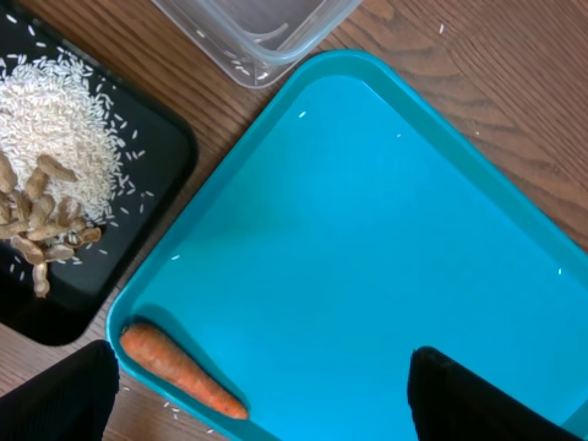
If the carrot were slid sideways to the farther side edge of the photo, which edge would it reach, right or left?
right
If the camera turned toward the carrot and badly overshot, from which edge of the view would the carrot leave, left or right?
right
